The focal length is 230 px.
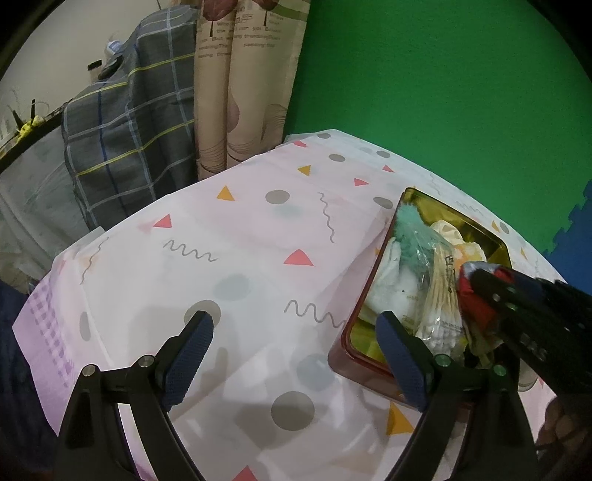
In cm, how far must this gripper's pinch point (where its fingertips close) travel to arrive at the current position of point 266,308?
6.5

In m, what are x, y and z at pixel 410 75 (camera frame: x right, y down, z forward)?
(0.245, -0.370, 0.324)

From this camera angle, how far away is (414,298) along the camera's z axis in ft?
0.589

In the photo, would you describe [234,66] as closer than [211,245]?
No

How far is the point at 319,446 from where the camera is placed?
11.8 cm

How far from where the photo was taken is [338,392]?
0.147 m

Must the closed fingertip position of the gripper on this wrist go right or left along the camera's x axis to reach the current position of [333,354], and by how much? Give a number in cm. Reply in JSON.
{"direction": "right", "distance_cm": 3.0}

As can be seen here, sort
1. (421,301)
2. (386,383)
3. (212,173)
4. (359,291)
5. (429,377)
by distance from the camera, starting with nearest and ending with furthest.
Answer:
(429,377), (386,383), (421,301), (359,291), (212,173)

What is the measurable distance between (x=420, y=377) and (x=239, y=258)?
0.631ft

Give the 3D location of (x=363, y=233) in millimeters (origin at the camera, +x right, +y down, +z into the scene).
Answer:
(82, -22, 261)

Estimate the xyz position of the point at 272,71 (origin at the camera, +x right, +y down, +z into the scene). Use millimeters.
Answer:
(-44, -366, 356)

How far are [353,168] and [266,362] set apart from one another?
0.335m

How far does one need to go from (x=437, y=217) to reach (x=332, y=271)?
0.176 metres

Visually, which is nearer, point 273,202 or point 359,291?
point 359,291

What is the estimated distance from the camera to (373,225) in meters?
0.273

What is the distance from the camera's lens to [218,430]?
0.392ft

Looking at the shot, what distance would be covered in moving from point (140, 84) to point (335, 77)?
49.9 centimetres

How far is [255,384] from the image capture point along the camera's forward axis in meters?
0.147

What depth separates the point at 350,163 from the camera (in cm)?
38.3

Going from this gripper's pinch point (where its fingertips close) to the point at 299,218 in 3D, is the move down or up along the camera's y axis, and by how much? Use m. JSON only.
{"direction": "up", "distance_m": 0.075}

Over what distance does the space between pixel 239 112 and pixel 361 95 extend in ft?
0.940

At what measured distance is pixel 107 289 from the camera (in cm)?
17.7

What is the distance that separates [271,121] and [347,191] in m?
0.322

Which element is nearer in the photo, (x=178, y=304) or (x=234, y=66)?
(x=178, y=304)

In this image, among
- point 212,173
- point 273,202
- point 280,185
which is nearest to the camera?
point 273,202

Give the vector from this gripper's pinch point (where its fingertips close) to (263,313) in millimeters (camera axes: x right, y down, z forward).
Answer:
(-26, 17, 56)

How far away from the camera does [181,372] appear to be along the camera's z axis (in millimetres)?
72
